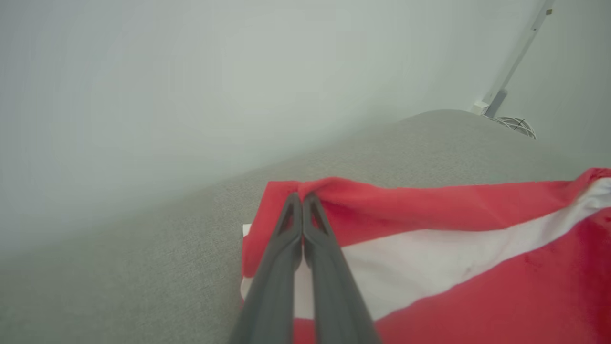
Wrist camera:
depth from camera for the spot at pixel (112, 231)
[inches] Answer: 9.2
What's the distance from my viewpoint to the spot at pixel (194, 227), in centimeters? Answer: 24.2
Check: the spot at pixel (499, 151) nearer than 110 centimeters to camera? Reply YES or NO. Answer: YES.
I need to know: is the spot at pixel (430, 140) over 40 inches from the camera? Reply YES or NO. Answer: NO.
